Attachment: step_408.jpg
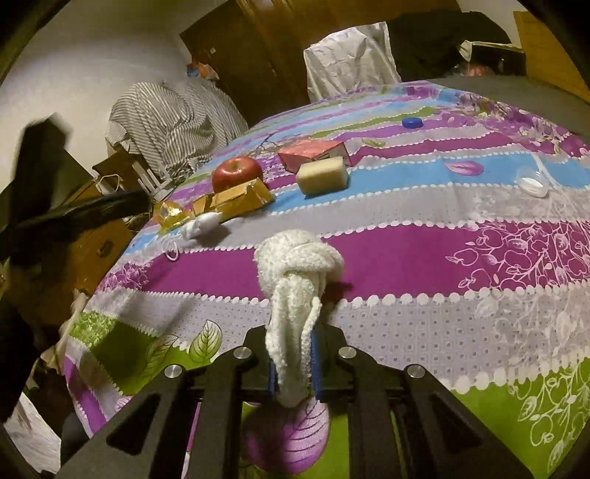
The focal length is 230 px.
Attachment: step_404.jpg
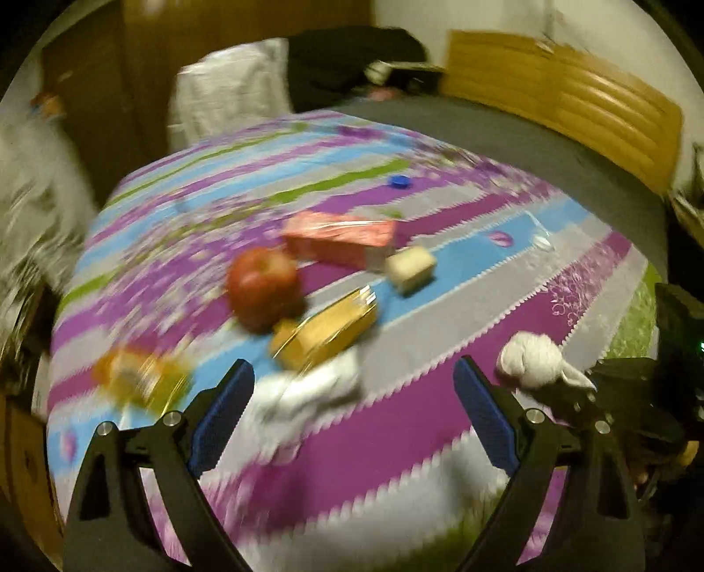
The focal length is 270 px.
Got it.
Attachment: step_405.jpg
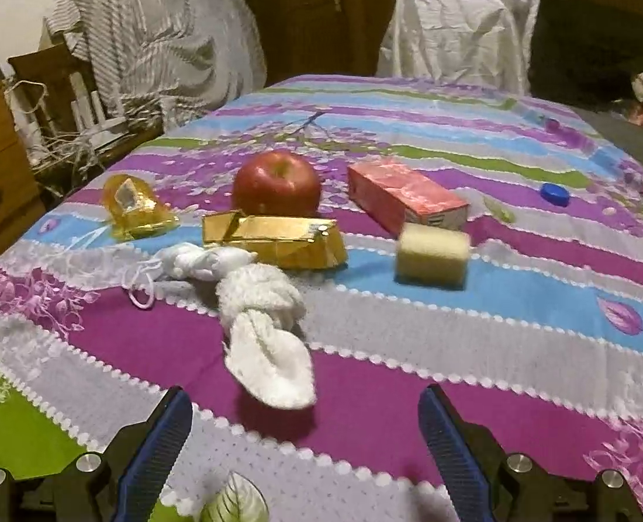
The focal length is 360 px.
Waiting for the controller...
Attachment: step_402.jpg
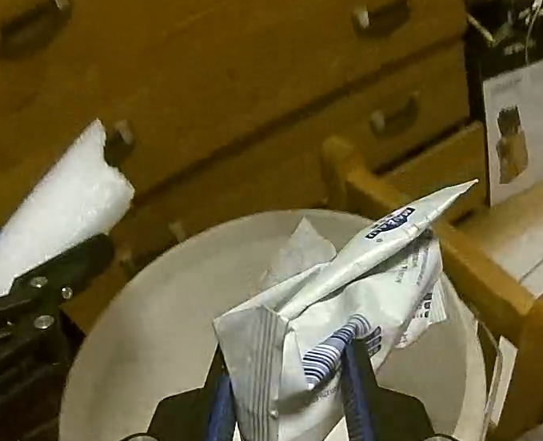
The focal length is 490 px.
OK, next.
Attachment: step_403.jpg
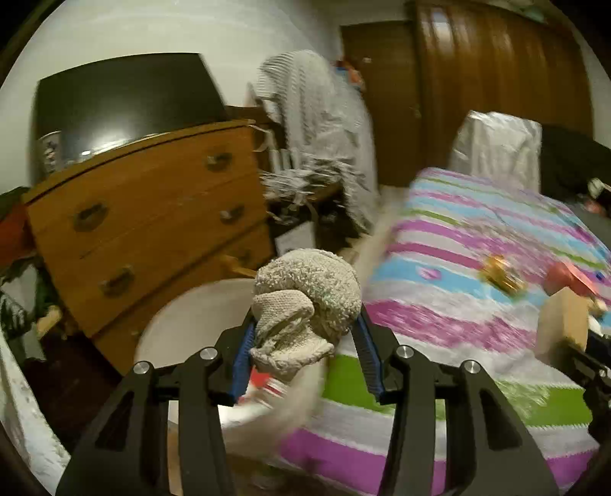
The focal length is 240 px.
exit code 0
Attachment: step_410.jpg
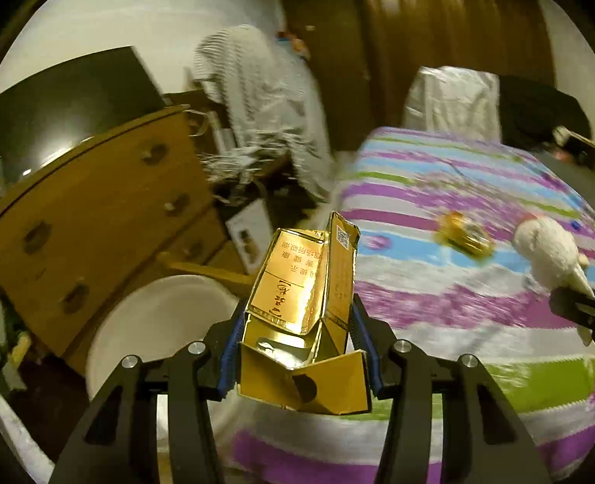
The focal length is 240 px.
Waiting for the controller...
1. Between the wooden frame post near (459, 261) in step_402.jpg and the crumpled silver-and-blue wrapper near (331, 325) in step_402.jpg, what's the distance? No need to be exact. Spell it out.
nineteen centimetres
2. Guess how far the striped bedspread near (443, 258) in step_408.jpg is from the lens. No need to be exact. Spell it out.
eleven centimetres
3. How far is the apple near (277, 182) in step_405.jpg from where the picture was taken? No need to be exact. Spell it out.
twenty-eight centimetres
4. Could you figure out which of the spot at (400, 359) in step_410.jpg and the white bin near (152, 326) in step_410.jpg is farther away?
the white bin near (152, 326) in step_410.jpg
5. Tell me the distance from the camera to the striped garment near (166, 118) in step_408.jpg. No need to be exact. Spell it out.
one hundred eighteen centimetres
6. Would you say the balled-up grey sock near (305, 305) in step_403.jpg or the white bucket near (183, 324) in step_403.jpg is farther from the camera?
the white bucket
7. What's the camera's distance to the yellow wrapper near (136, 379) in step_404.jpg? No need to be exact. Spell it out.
seventeen centimetres
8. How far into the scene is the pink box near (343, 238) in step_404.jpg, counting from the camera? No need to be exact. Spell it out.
twenty-nine centimetres
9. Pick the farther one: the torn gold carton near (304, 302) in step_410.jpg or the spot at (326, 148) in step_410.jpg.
the spot at (326, 148) in step_410.jpg
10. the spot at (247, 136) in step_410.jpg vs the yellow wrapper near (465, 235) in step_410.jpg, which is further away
the spot at (247, 136) in step_410.jpg
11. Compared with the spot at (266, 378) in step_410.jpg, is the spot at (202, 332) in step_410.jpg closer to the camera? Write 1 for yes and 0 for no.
0
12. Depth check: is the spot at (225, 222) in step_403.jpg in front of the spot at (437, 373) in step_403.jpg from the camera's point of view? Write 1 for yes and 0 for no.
0
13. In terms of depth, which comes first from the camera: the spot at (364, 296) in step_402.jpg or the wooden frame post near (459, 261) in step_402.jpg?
the spot at (364, 296) in step_402.jpg
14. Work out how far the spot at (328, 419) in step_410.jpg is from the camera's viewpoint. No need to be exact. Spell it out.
fifteen centimetres
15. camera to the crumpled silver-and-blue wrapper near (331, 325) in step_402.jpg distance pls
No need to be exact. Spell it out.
thirteen centimetres
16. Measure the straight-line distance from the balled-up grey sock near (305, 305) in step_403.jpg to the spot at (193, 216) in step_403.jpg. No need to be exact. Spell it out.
sixty-six centimetres
